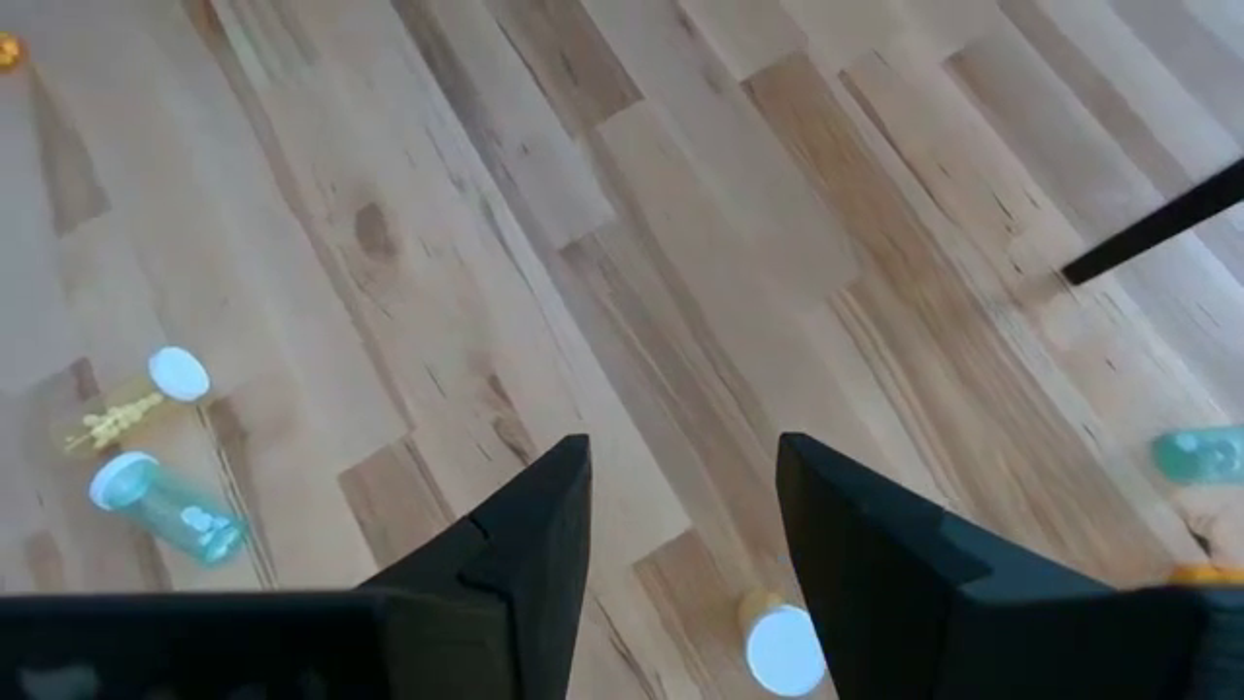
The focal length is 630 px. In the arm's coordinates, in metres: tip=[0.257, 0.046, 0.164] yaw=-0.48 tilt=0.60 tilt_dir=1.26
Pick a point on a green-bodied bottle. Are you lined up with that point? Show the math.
Green-bodied bottle: pixel (1198, 455)
Going straight down, the gripper lands at: (705, 483)
Offset right in the picture ≈ 0.211 m
Offset up in the picture ≈ 0.011 m
Picture right, in the arm's axes = (cos(yaw), sin(yaw)) = (cos(-0.48), sin(-0.48)) = (0.887, -0.462)
Picture up, in the arm's axes = (-sin(yaw), cos(yaw)) = (0.462, 0.887)
Move = offset right · picture right + offset up · picture up = 0.211 · (0.887, -0.462) + 0.011 · (0.462, 0.887) = (0.192, -0.088) m
Target = tip + move = (0.257, 0.046) + (0.192, -0.088) = (0.449, -0.042) m
Distance to move = √(0.192² + (-0.088)²) = 0.211 m
Lined up (within 0.02 m)? 0.211 ≥ 0.02, so no
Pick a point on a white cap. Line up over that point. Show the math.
White cap: pixel (175, 368)
Going straight down, the gripper lands at: (705, 483)
Offset right in the picture ≈ -0.242 m
Offset up in the picture ≈ 0.051 m
Picture right, in the arm's axes = (cos(yaw), sin(yaw)) = (cos(-0.48), sin(-0.48)) = (0.887, -0.462)
Picture up, in the arm's axes = (-sin(yaw), cos(yaw)) = (0.462, 0.887)
Move = offset right · picture right + offset up · picture up = -0.242 · (0.887, -0.462) + 0.051 · (0.462, 0.887) = (-0.191, 0.157) m
Target = tip + move = (0.257, 0.046) + (-0.191, 0.157) = (0.066, 0.203) m
Distance to move = √((-0.191)² + 0.157²) = 0.247 m
Lined up before moving (within 0.02 m)? 0.247 ≥ 0.02, so no
